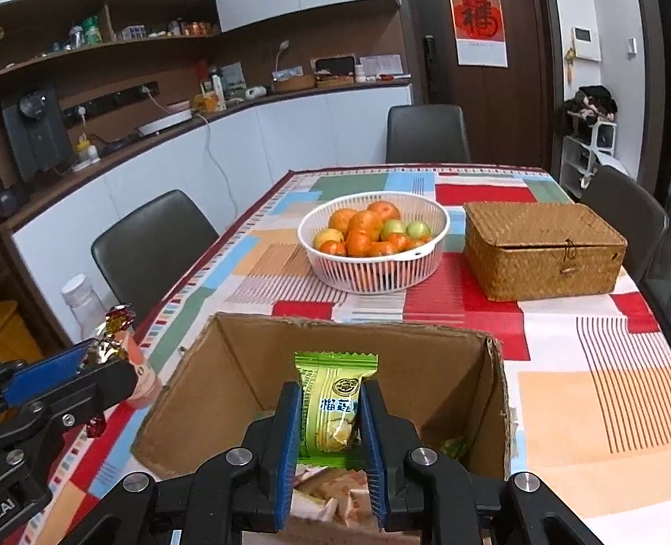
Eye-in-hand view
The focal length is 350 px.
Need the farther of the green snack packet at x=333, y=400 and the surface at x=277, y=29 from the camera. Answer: The surface at x=277, y=29 is the farther one.
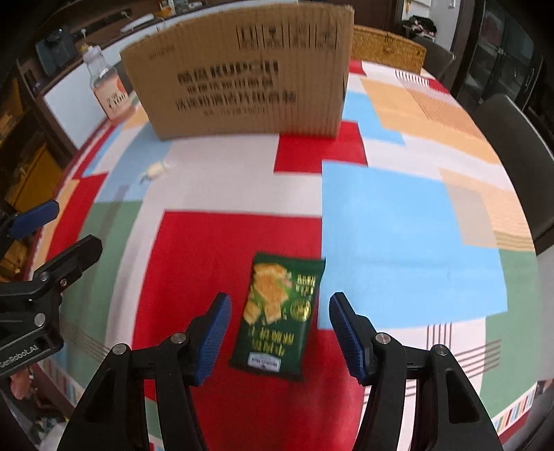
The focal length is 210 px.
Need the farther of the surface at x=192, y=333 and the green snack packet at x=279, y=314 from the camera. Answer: The green snack packet at x=279, y=314 is the farther one.
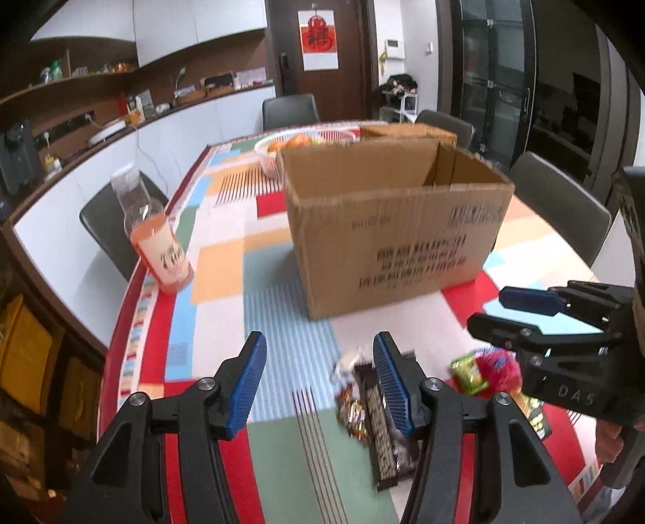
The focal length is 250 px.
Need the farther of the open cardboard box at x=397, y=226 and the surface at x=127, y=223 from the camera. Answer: The surface at x=127, y=223 is the farther one.
